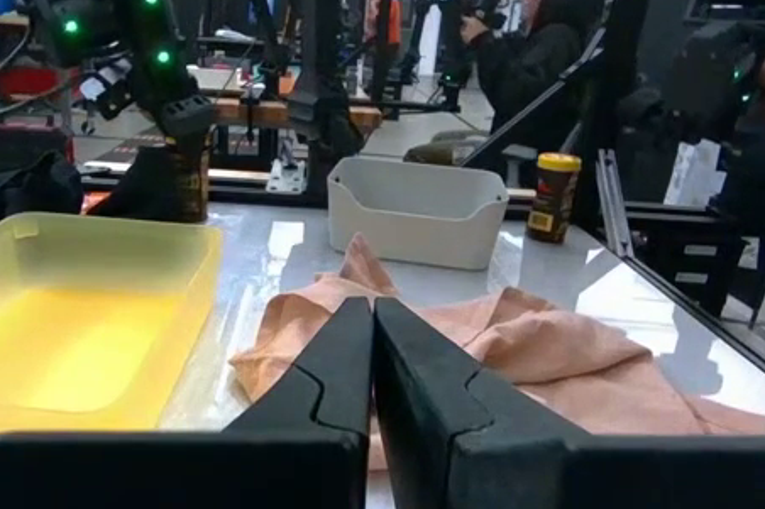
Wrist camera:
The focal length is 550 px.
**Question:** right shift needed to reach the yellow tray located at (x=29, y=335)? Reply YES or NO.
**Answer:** NO

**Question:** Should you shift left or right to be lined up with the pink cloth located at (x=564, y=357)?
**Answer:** right

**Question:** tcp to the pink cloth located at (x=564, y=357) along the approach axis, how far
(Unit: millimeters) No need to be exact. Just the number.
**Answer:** 256

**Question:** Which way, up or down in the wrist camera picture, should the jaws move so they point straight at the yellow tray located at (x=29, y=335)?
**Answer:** down

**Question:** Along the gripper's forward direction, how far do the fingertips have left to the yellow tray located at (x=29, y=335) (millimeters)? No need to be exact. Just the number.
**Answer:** 273

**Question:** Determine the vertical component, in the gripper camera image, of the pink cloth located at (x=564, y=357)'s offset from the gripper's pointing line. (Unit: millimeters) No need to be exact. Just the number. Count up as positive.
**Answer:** -174

